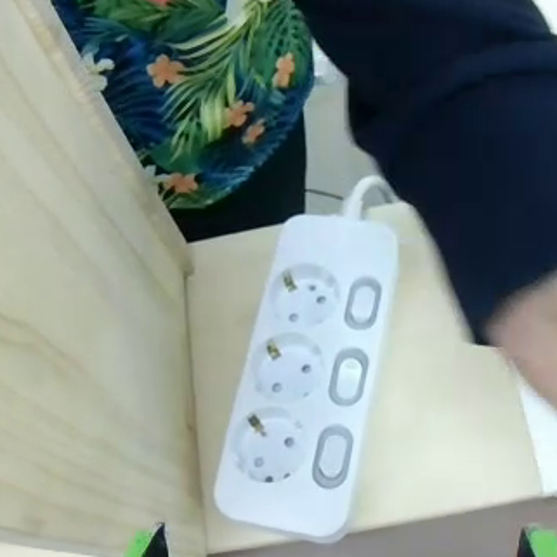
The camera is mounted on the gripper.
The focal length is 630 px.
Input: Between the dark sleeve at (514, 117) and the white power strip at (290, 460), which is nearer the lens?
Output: That would be the dark sleeve.
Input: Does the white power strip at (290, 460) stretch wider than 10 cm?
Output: no
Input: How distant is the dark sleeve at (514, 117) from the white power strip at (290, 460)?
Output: Straight line: 7.6 in.
